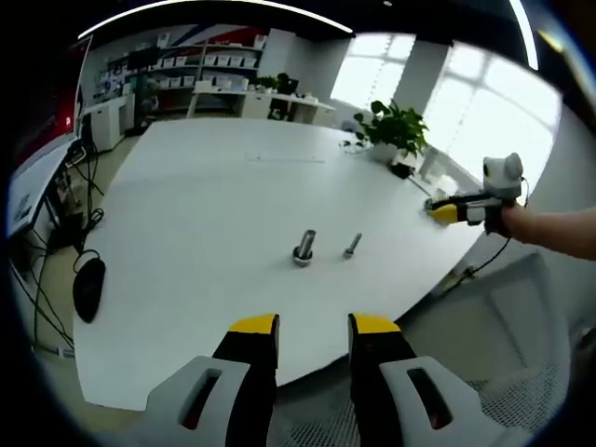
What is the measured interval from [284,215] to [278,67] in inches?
221.70

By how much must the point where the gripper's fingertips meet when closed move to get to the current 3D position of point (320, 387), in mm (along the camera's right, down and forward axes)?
(16, 159, 70)

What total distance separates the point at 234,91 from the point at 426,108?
9.503 feet

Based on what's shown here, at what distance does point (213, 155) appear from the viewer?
1.817 ft

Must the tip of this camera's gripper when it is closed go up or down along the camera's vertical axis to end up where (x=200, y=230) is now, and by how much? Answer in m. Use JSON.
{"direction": "up", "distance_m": 0.044}

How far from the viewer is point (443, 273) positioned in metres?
0.442

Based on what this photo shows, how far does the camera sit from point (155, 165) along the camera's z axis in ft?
1.439

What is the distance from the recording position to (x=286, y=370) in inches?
8.06

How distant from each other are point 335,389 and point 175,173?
594 millimetres

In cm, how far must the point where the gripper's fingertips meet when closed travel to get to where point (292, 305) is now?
17.2

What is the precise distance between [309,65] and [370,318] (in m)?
6.054

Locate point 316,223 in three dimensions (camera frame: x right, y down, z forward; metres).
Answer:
(0.013, -0.007, 0.440)

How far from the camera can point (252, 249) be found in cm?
34.0

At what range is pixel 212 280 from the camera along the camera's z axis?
270 millimetres

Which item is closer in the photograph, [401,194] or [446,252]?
[446,252]

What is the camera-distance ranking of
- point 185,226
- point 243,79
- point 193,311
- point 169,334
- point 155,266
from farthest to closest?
point 243,79 > point 185,226 > point 155,266 > point 193,311 > point 169,334

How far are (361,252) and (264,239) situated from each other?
0.675 ft

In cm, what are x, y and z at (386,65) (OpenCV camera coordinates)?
(142.1, -303.3, 257.3)

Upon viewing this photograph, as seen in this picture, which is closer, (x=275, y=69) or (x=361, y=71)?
(x=361, y=71)

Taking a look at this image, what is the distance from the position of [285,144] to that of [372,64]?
147.76 inches

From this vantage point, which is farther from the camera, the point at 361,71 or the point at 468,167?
the point at 361,71

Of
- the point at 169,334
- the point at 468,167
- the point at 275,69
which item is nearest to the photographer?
the point at 169,334

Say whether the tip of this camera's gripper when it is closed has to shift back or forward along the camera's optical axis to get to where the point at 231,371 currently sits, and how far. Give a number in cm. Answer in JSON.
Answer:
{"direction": "back", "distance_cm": 7.1}

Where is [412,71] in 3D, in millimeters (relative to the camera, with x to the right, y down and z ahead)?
(1630, -2497, 2098)

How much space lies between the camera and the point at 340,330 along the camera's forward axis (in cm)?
26.9

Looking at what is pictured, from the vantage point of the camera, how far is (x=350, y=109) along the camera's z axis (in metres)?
3.556

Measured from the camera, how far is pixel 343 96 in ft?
11.889
